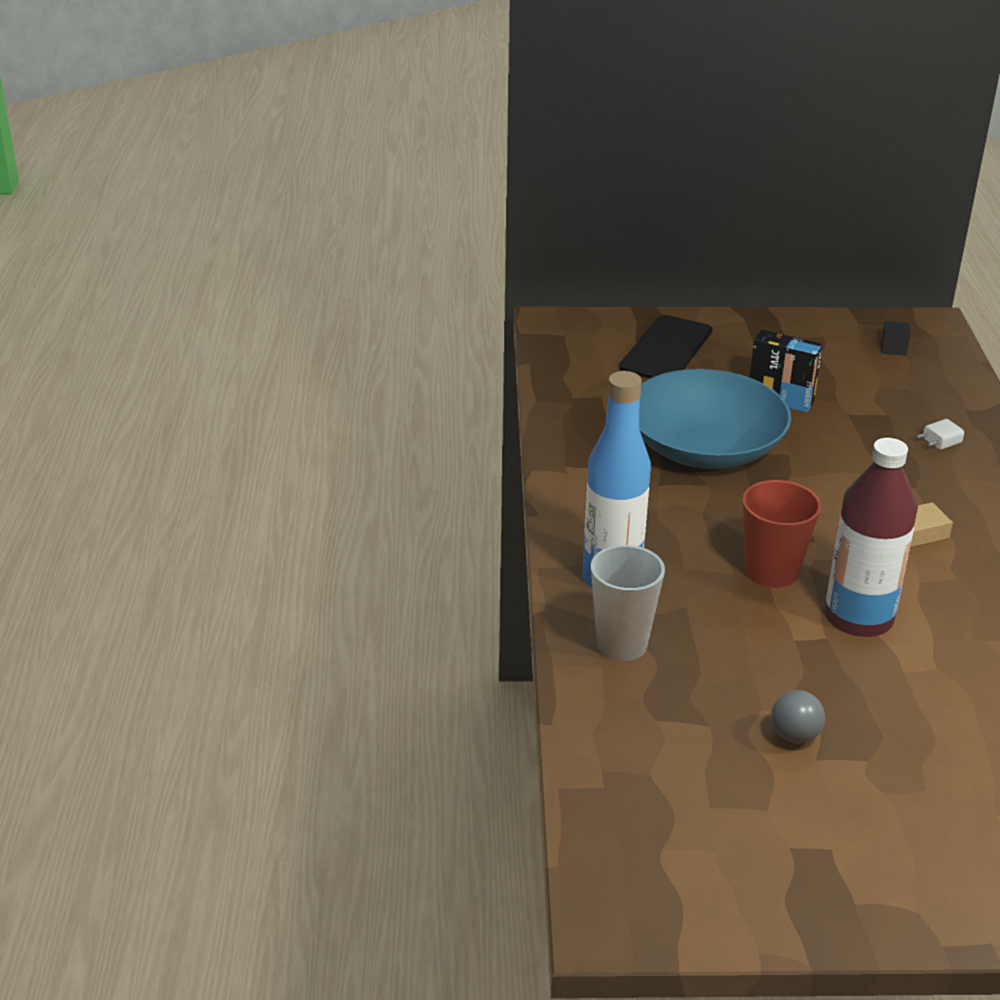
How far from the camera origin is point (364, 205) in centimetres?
397.7

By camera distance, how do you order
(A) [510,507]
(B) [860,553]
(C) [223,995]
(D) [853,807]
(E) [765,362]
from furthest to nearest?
(A) [510,507]
(C) [223,995]
(E) [765,362]
(B) [860,553]
(D) [853,807]

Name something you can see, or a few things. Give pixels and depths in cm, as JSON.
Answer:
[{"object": "charger", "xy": [942, 434], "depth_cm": 176.2}, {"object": "bottle", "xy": [872, 545], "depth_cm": 143.6}]

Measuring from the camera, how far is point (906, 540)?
1.44 meters

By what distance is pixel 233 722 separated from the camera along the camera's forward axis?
2.41 m

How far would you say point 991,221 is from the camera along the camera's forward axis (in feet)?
12.95

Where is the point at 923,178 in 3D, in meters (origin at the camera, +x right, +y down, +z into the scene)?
(0.549, -0.417, 2.009)

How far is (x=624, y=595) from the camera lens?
140.7cm

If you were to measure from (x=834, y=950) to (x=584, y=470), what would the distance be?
2.217ft

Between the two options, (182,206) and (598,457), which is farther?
(182,206)

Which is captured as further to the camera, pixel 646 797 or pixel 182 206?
pixel 182 206

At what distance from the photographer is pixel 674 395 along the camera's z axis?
5.945ft

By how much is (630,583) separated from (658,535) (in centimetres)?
16.6

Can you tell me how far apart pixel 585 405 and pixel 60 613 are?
1.19 metres

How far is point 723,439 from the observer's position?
1775 millimetres

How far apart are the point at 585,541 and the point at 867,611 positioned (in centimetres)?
28.0

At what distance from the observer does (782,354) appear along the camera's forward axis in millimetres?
1805

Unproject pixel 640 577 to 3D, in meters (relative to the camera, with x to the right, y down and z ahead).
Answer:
(0.133, 0.073, 1.466)
